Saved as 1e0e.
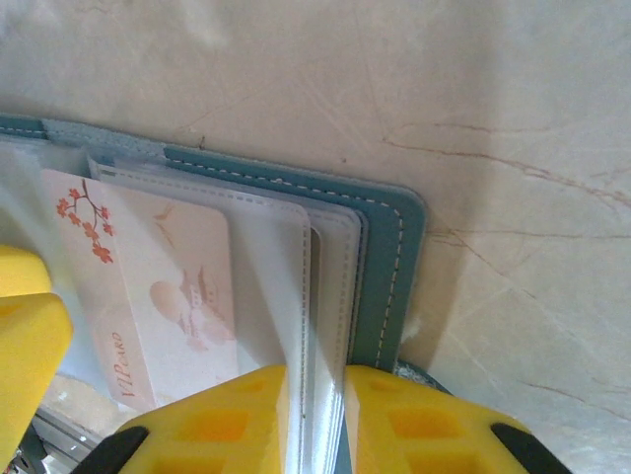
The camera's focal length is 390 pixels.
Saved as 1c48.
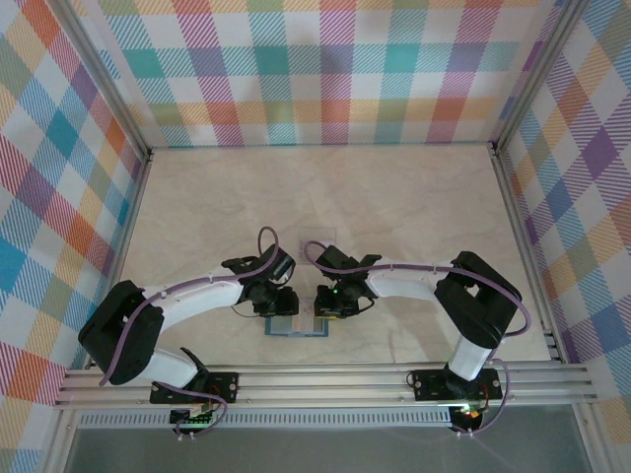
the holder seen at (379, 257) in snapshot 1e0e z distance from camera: 0.074 m
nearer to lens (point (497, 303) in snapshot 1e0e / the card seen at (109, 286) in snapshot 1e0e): Point (497, 303) in snapshot 1e0e
